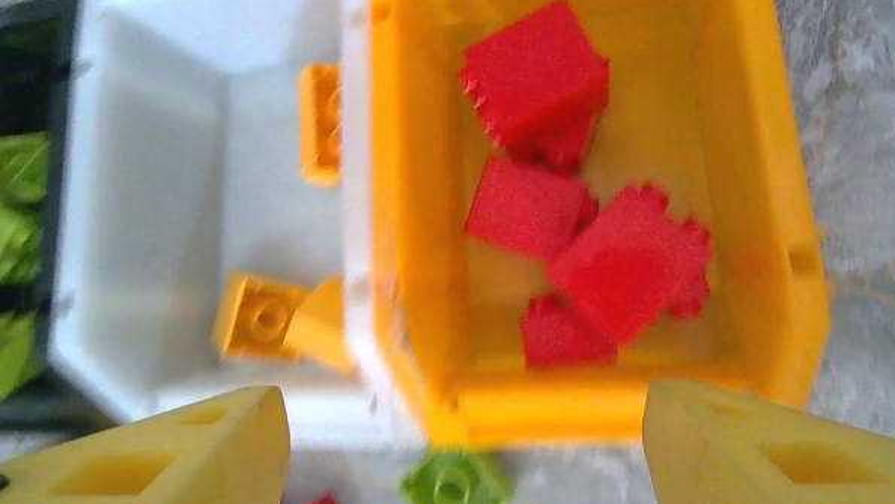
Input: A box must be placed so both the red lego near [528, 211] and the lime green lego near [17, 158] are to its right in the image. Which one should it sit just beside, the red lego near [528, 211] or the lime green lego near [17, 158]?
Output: The lime green lego
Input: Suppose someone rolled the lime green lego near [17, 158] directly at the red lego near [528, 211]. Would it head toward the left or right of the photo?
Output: Right
